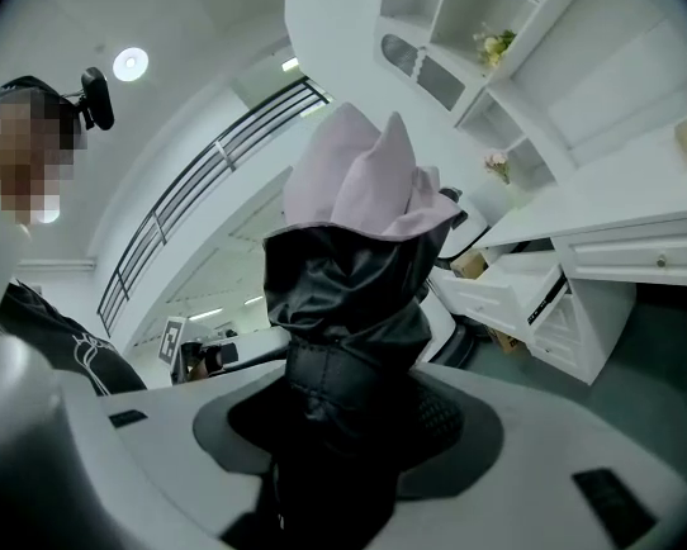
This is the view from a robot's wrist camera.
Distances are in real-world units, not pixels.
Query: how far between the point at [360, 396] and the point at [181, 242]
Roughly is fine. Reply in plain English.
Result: Around 296 cm, point to point.
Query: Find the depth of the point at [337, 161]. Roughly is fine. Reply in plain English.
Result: About 9 cm from the camera.
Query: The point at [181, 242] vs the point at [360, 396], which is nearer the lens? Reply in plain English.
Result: The point at [360, 396] sits closer.
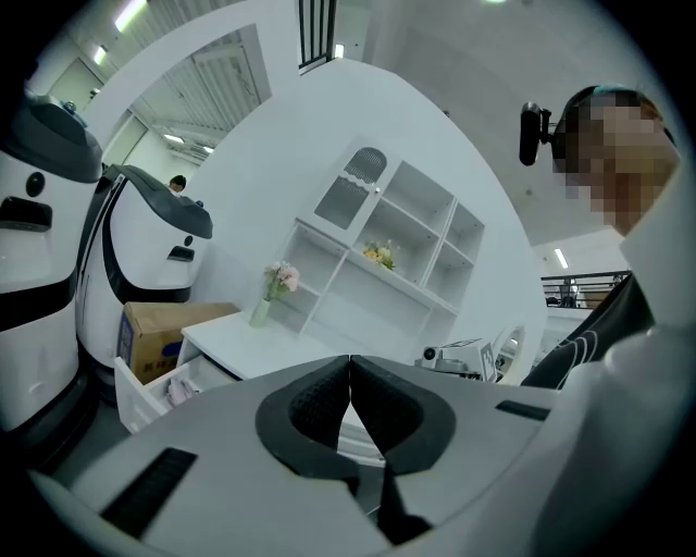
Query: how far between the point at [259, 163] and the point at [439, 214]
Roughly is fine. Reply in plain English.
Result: Around 134 cm, point to point.
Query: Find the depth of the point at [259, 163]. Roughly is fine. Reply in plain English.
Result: About 99 cm from the camera.
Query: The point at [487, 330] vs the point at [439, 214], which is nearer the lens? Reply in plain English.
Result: The point at [439, 214] sits closer.
